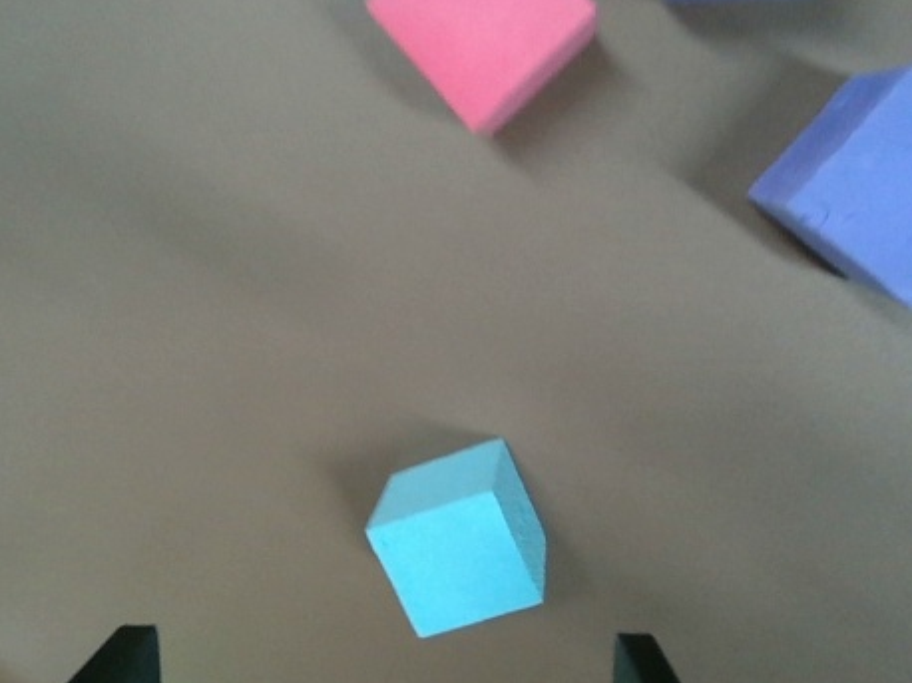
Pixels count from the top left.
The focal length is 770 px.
The blue block at pixel (458, 542) measures 7.8 centimetres across.
The blue block at pixel (458, 542) has a depth from the camera of 33.6 centimetres.
